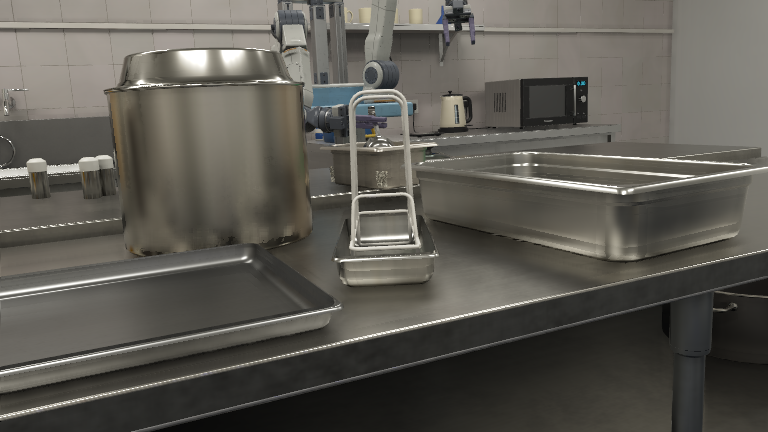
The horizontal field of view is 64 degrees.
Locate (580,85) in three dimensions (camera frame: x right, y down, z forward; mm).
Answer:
(1185, -787, 3736)

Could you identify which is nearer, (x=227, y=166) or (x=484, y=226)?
(x=227, y=166)

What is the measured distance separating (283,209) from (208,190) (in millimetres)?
125

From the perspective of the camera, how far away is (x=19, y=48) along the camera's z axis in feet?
9.467

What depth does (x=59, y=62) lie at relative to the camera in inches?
116.65

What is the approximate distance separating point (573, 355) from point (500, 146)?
2145mm

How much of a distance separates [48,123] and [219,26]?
3.163ft

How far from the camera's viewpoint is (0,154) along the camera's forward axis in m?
2.896

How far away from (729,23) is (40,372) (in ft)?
15.758

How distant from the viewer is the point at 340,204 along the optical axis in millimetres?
1390

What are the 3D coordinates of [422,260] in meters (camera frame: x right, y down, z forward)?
(0.046, 0.053, 0.732)

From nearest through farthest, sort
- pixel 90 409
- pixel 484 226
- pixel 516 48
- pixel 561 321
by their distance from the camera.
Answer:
pixel 90 409, pixel 561 321, pixel 484 226, pixel 516 48

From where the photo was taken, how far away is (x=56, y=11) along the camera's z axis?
2.929 meters

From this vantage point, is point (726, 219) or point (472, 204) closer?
point (726, 219)

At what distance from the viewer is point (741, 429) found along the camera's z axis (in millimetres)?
1031

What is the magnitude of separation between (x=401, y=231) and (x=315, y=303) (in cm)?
34.5

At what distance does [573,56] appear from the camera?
14.064ft

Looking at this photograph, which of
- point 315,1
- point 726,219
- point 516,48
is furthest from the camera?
point 516,48

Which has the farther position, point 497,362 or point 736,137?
point 736,137

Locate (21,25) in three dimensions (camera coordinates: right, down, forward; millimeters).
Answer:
(-1673, -879, 2859)

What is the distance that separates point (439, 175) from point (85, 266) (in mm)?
578

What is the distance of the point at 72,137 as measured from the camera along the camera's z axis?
3015mm

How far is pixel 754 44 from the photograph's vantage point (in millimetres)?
4103
